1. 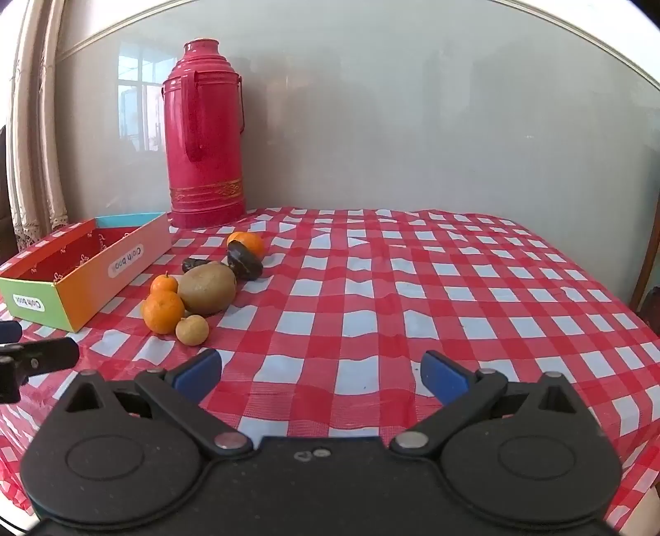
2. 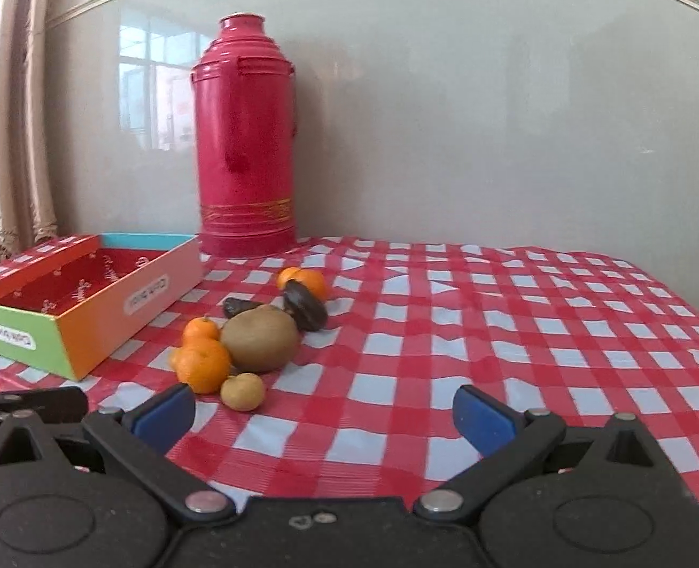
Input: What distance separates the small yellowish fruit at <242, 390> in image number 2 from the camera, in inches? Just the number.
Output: 9.3
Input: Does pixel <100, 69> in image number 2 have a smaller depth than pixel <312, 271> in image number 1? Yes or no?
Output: No
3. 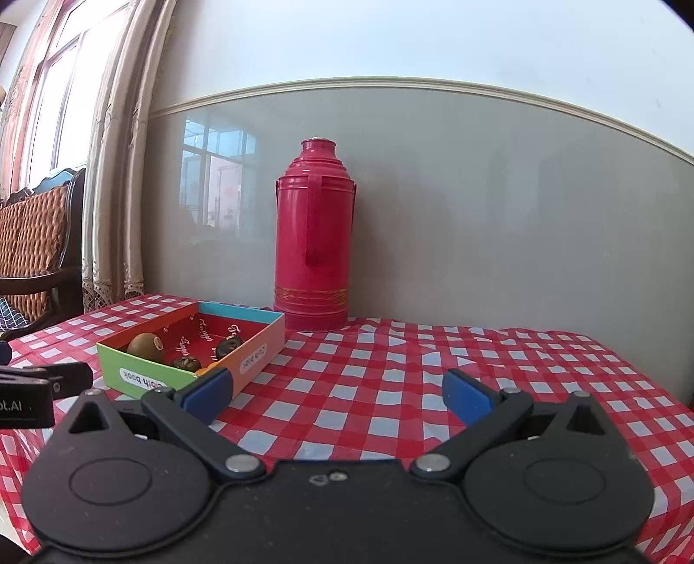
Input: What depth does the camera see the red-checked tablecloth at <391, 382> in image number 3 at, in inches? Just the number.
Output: 16.1
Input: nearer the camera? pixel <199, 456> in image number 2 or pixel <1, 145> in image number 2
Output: pixel <199, 456> in image number 2
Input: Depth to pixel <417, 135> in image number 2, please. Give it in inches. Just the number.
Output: 23.5
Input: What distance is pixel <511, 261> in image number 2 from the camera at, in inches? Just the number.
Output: 21.3
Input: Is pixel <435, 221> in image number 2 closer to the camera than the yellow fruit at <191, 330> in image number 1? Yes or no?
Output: No
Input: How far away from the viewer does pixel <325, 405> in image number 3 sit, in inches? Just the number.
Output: 13.8
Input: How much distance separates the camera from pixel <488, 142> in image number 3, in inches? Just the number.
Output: 23.5
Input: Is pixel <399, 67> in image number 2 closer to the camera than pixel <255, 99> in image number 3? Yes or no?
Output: Yes
